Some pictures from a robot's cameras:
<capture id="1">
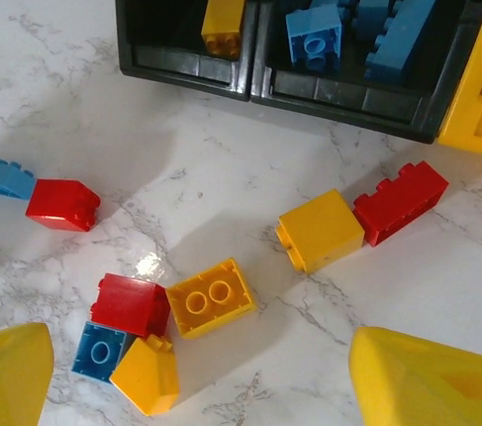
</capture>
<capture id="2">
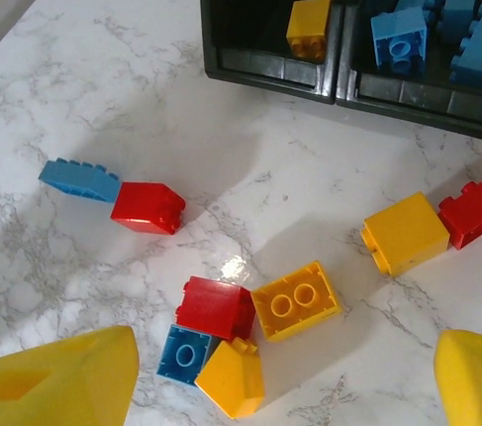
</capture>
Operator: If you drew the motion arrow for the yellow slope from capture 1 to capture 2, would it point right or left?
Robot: Right.
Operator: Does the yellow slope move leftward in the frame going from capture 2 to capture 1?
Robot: Yes.
